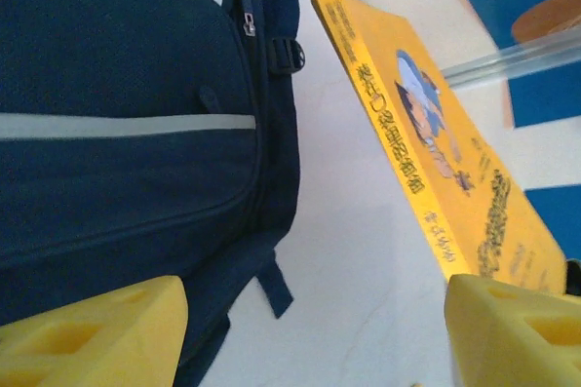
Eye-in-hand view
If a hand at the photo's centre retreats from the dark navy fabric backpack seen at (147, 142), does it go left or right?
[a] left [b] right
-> [b] right
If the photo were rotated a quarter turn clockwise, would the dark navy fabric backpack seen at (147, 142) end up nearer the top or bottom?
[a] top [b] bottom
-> [a] top
